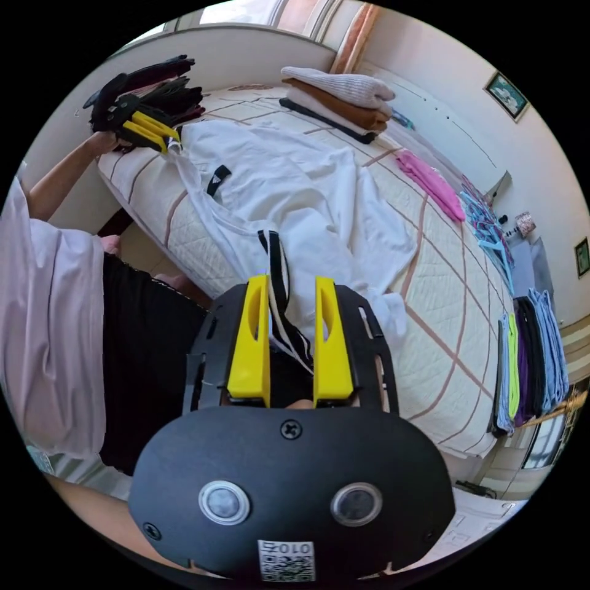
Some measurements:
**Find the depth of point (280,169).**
Approximately 25.7 centimetres

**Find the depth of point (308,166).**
Approximately 28.3 centimetres

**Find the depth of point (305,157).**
Approximately 29.3 centimetres

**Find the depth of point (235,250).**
Approximately 22.4 centimetres

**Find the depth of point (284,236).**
Approximately 23.0 centimetres

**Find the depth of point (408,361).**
Approximately 23.4 centimetres

